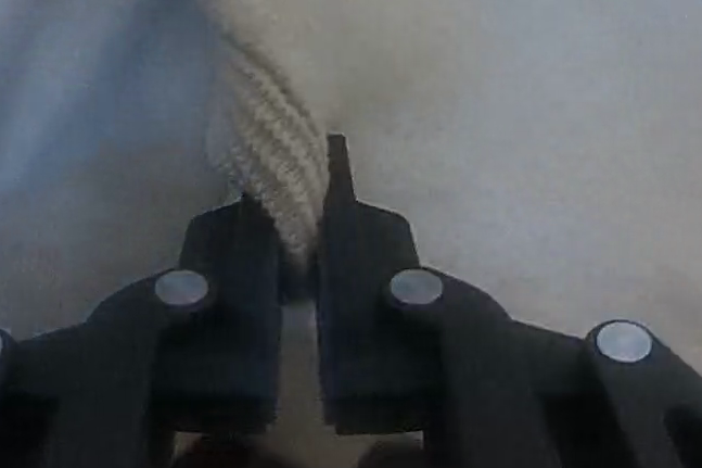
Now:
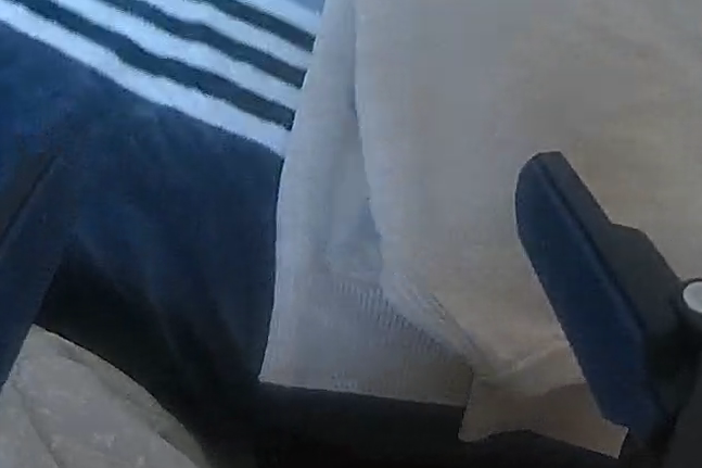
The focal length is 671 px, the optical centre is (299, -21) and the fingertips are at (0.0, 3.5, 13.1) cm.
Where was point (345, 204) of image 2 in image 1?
[25, 115]
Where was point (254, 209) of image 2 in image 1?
out of view
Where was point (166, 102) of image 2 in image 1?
out of view
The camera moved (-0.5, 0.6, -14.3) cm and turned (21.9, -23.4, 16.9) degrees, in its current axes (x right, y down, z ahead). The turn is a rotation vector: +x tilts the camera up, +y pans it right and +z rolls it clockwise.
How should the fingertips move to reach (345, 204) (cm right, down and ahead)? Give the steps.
In image 1: (25, 115)
Lens distortion: noticeable, but triangulation still works here
Without the rotation = (25, 115) rotated by (-21.9, 23.4, -16.9) degrees = (388, 444)
Shift in y = 444 - 204 = 240 px
Pixels from centre = 444 - (-21) = 465 px
Depth = (focal length * move down - pixels from centre * move ahead) / shift = (671 * 0.6 - 465 * (-14.3)) / 240 = (402.6 - (-6649.5)) / 240 = 7052.1 / 240 = 29.4 cm
Right of the camera ~ 2.1 cm
Down from the camera ~ 10.3 cm
Offset = (right, down, depth) - fingertips = (2.1, 10.3, 29.4) - (0.0, 3.5, 13.1) = (2.1, 6.8, 16.3) cm
Between the fingers? no
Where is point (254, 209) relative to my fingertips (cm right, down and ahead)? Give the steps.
In image 1: out of view, so can't triangulate
Depth ~ 28.7 cm
Right of the camera ~ -2.0 cm
Down from the camera ~ 10.2 cm
Offset = (right, down, depth) - fingertips = (-2.0, 10.2, 28.7) - (0.0, 3.5, 13.1) = (-2.0, 6.7, 15.6) cm
Between the fingers? no
